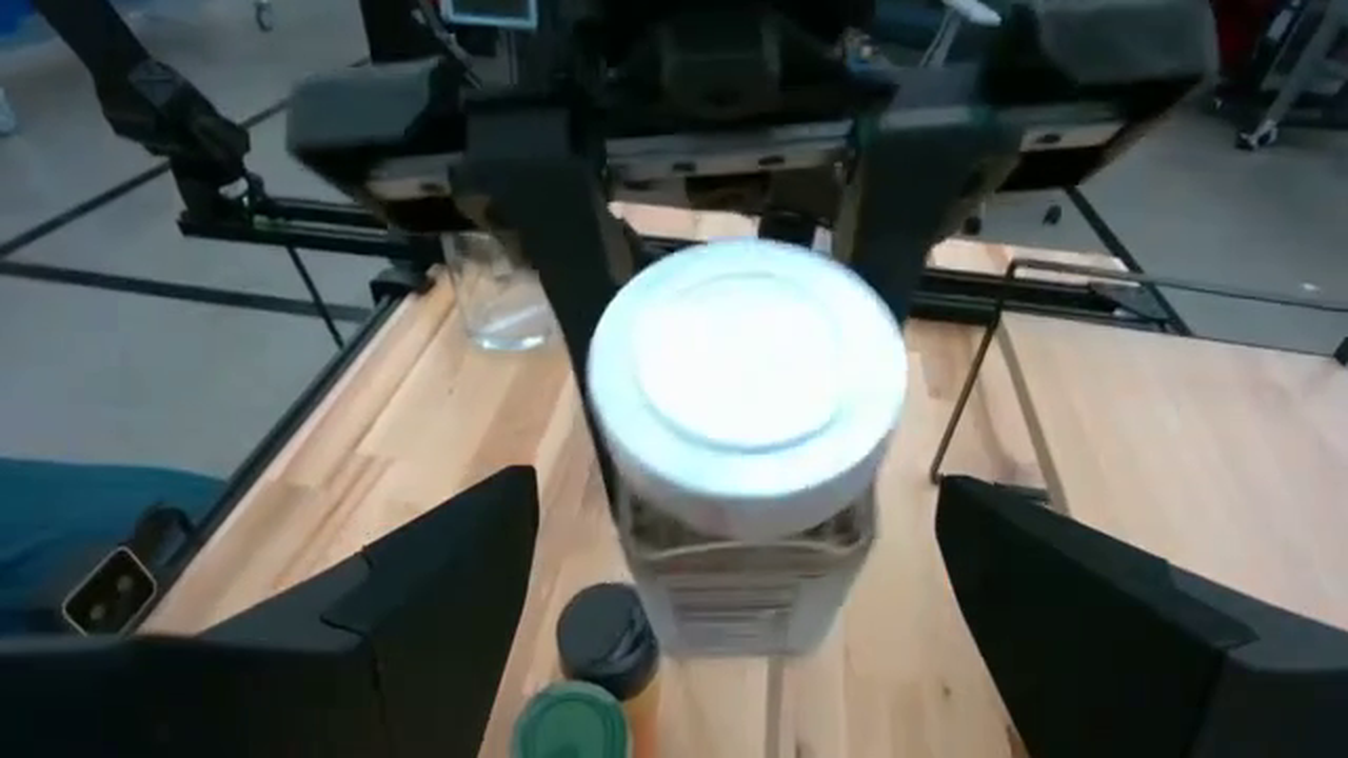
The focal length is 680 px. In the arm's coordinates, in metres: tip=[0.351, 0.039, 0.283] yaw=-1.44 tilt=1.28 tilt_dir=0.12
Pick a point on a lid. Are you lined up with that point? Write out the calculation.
Lid: pixel (746, 369)
Where the gripper would land if lowered straight down: (743, 500)
Gap right in the image: about -0.002 m
Gap up in the image: about 0.002 m
Image right, in the arm's axes = (cos(yaw), sin(yaw)) = (cos(-1.44), sin(-1.44)) = (0.130, -0.991)
Image up, in the arm's axes = (-sin(yaw), cos(yaw)) = (0.991, 0.130)
Move = gap right * image right + gap up * image up = -0.002 * (0.130, -0.991) + 0.002 * (0.991, 0.130) = (0.002, 0.002) m
Target = tip + move = (0.351, 0.039) + (0.002, 0.002) = (0.353, 0.041) m
Distance to move = sqrt(0.002^2 + 0.002^2) = 0.003 m
Lined up (within 0.02 m)? 0.003 < 0.02, so yes
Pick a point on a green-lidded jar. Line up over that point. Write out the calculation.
Green-lidded jar: pixel (573, 725)
Where the gripper would land if lowered straight down: (743, 500)
Gap right in the image: about -0.044 m
Gap up in the image: about 0.053 m (measured parallel to the ground, though from here the point appears below the landing spot)
Image right, in the arm's axes = (cos(yaw), sin(yaw)) = (cos(-1.44), sin(-1.44)) = (0.130, -0.991)
Image up, in the arm's axes = (-sin(yaw), cos(yaw)) = (0.991, 0.130)
Move = gap right * image right + gap up * image up = -0.044 * (0.130, -0.991) + 0.053 * (0.991, 0.130) = (0.047, 0.050) m
Target = tip + move = (0.351, 0.039) + (0.047, 0.050) = (0.398, 0.089) m
Distance to move = sqrt(0.047^2 + 0.050^2) = 0.069 m
Lined up before moving (within 0.02 m)? 0.069 >= 0.02, so no
